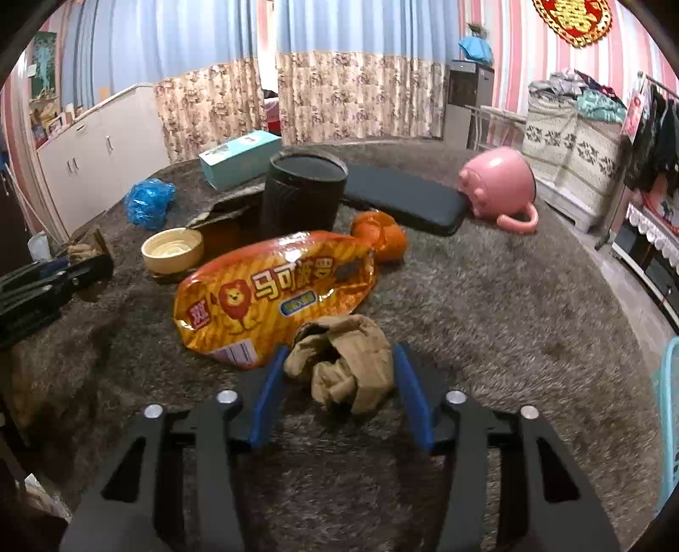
### Which is further into the scene, the surface at <382, 450> or the surface at <197, 367>?
The surface at <197, 367>.

### is the camera less than 80 cm away from the surface at <498, 123>
No

### 400 cm — is the surface at <362, 140> closer than that to the camera?
Yes

### Range to the surface at <304, 385>? Roughly is fine.
Depth: 13 cm.

### Check if the surface at <363, 474> is closer to camera than the surface at <438, 287>.
Yes

### The surface at <363, 474> to the surface at <362, 140>, how far? Roughly is fine.
About 272 cm apart.

